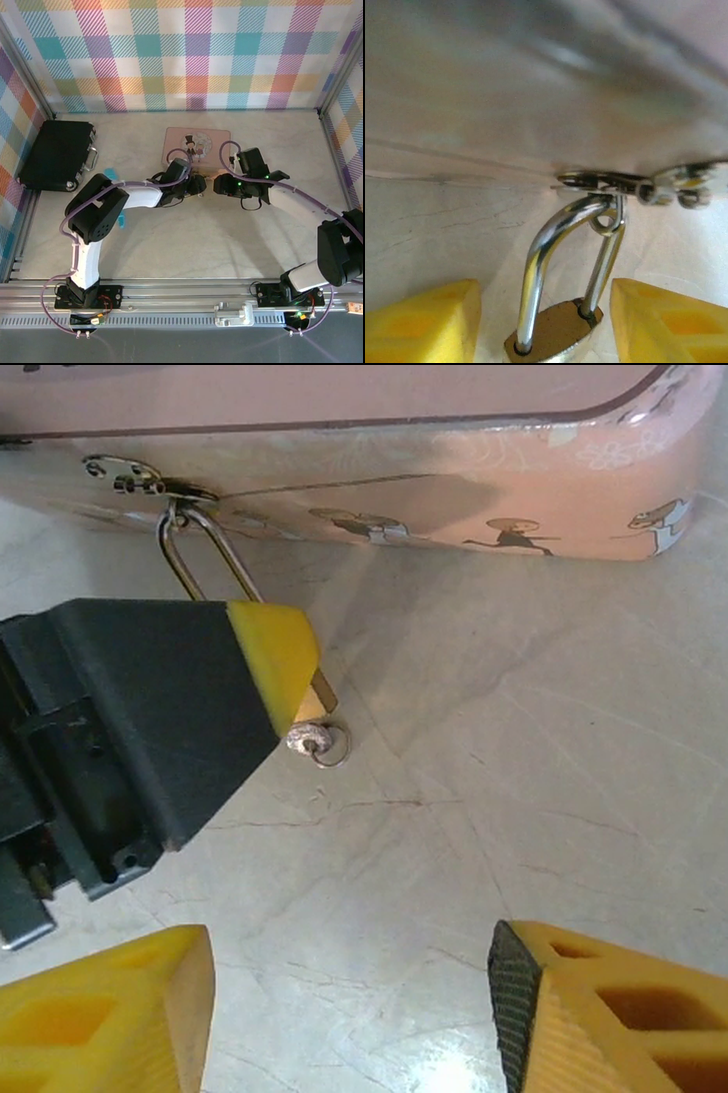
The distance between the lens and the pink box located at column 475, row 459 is 4.2 inches.
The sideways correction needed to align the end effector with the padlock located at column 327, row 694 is 0.3 inches left.
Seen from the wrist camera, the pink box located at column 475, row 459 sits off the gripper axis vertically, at 2.6 inches up.
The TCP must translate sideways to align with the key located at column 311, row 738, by 0.5 inches left.
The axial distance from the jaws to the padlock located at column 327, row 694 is 4.6 inches.
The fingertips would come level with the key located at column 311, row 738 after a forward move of 4.6 inches.
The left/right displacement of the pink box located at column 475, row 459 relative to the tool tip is 0.8 inches right.
